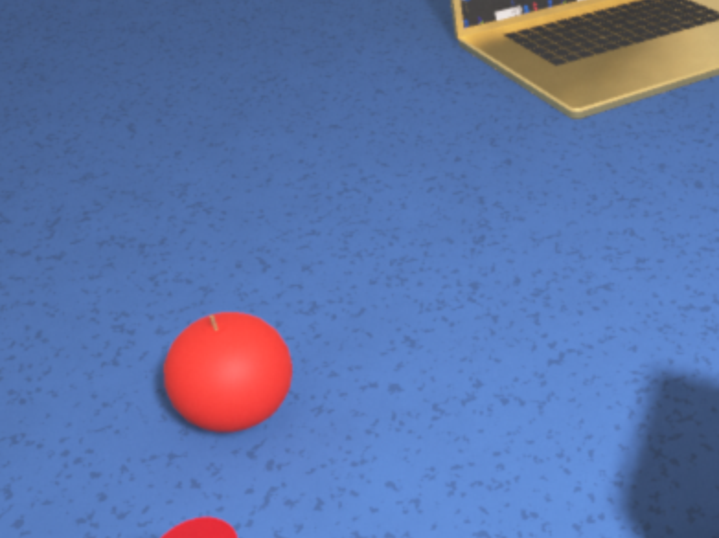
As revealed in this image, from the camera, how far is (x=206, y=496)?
490 millimetres

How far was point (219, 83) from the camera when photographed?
3.173 feet

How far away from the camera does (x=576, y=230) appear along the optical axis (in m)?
0.657

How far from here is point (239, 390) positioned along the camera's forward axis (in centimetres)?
48.7

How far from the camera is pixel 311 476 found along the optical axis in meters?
0.490

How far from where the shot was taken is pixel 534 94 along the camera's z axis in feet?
2.831
